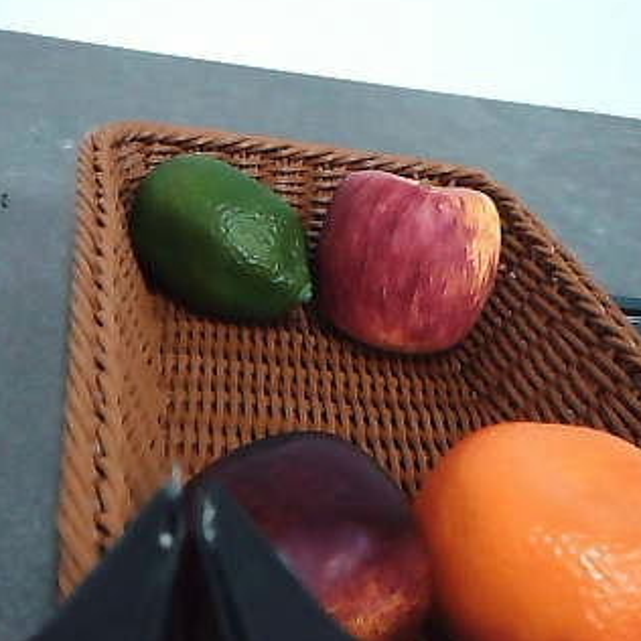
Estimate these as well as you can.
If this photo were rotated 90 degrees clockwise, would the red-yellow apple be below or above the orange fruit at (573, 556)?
above
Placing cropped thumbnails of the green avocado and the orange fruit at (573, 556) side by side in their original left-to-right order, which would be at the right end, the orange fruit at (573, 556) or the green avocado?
the orange fruit
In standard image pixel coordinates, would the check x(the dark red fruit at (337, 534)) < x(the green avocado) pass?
no
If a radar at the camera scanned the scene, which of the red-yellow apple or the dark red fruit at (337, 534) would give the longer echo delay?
the red-yellow apple
